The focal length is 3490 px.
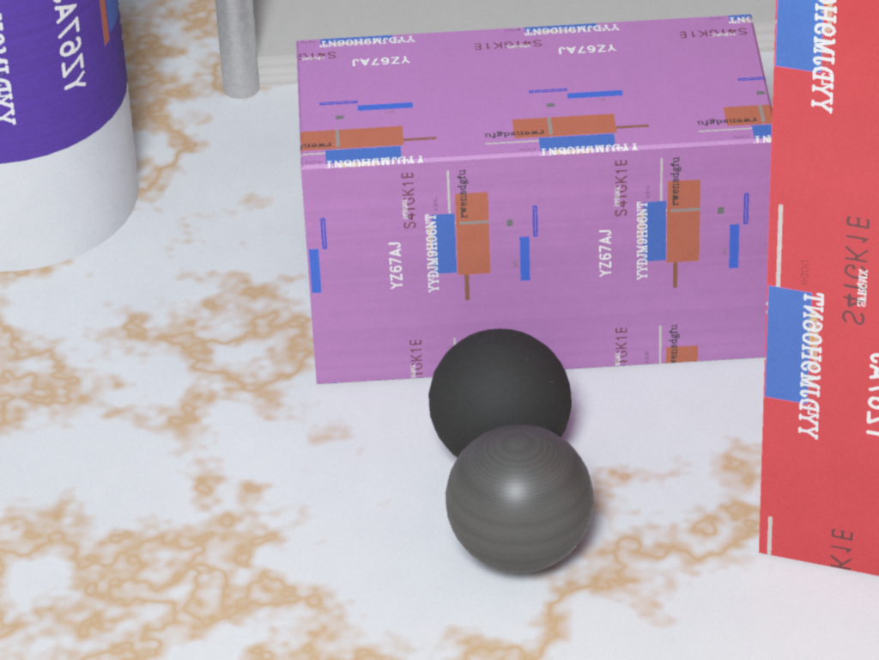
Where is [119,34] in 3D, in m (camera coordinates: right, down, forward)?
(-0.096, -0.088, 1.044)

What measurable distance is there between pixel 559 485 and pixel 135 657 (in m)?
0.121

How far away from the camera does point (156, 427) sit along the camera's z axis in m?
0.996

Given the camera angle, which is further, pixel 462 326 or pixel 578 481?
pixel 462 326

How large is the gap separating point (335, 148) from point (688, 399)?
0.126 metres

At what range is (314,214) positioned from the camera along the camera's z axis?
0.970 metres

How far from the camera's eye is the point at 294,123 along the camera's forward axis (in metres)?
1.112

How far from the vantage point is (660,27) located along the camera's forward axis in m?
1.007

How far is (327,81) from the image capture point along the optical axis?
992 millimetres

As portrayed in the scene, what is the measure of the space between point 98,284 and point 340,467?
11.5 centimetres

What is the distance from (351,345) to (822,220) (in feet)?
0.591

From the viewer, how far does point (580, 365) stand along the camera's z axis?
100.9 centimetres

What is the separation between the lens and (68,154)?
1.038 metres

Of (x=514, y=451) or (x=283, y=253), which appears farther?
(x=283, y=253)

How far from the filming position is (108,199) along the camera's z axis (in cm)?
106.0

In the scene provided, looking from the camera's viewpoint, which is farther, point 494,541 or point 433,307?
point 433,307

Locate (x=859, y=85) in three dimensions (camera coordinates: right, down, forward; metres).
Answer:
(0.101, -0.059, 0.841)

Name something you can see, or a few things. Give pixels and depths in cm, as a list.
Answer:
- box (536, 193): 97.0 cm
